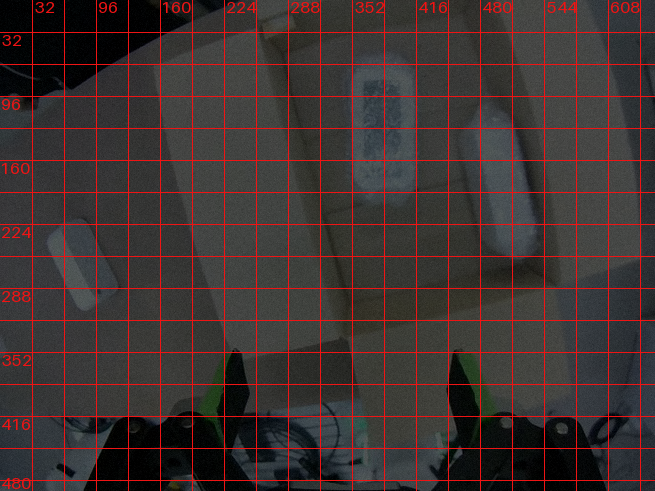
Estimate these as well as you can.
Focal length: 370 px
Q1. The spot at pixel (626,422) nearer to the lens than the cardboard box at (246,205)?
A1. no

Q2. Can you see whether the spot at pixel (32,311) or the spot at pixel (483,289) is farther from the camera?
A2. The more distant is the spot at pixel (32,311).

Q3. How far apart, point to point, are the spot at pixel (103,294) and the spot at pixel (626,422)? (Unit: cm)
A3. ~241.8 centimeters

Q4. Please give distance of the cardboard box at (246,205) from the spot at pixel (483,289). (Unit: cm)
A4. Approximately 29.0 centimeters.

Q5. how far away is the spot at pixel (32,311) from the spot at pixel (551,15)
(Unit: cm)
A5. ~97.0 centimeters

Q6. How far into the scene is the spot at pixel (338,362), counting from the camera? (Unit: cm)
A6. 52.1 centimeters or so.

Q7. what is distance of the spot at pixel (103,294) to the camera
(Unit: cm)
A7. Roughly 49.2 centimeters.

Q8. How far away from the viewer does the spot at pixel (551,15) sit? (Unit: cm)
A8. The camera is 28.9 centimeters from the spot at pixel (551,15).

